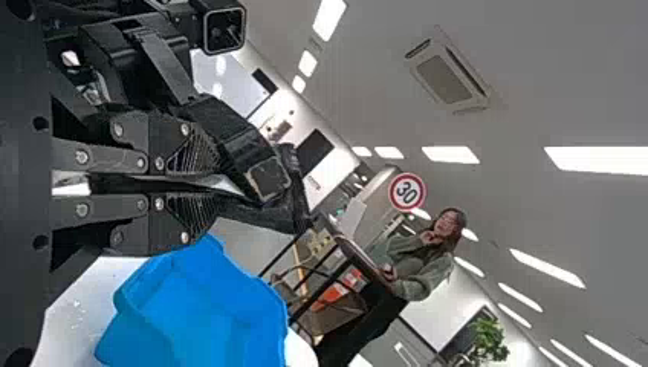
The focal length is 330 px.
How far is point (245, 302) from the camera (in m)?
0.619
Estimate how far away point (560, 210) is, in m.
3.391
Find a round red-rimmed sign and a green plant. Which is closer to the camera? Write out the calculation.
Round red-rimmed sign: at (408, 190), depth ≈ 401.9 cm
Green plant: at (489, 350), depth ≈ 655.7 cm
Comparison: 401.9 < 655.7
Answer: round red-rimmed sign
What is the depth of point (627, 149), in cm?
218.3
